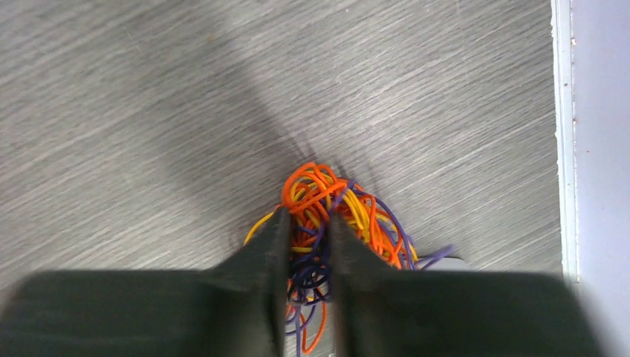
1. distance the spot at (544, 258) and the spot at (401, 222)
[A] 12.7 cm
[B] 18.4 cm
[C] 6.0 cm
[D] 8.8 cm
A
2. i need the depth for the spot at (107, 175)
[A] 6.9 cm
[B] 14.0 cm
B
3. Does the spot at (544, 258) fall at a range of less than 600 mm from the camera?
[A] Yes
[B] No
A
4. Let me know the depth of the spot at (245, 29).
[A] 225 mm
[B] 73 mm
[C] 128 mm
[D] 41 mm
C
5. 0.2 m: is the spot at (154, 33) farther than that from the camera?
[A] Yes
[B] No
B
